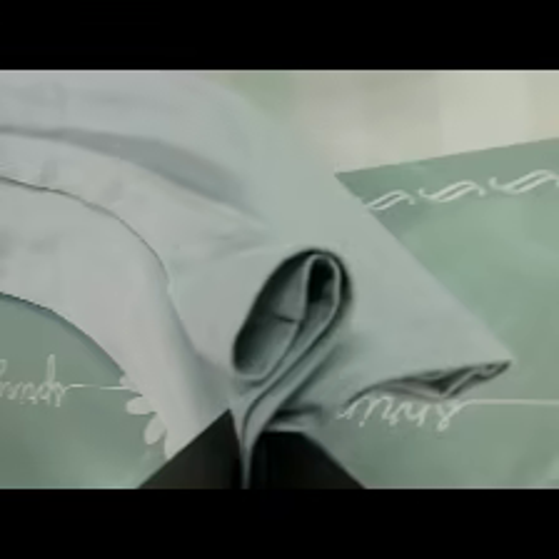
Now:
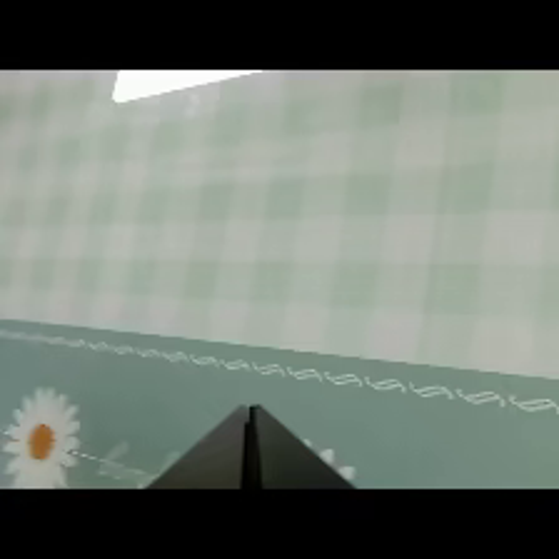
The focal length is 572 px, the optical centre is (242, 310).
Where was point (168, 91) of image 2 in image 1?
out of view
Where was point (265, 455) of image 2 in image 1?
on the gripper
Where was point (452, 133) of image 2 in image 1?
out of view
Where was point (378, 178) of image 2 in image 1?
out of view
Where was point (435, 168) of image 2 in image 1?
out of view
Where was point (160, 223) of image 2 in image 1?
out of view
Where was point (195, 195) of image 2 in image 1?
out of view
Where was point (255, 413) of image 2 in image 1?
on the gripper
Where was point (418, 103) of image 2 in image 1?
out of view
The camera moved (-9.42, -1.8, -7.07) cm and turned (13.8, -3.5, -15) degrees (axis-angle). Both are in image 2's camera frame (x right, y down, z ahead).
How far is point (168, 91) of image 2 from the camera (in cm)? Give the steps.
Match in image 1: out of view, so can't triangulate
Depth by eye ≈ 63.7 cm
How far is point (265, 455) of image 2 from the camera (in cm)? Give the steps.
Match in image 1: it moves with the camera, so can't triangulate
Depth by eye ≈ 15.3 cm
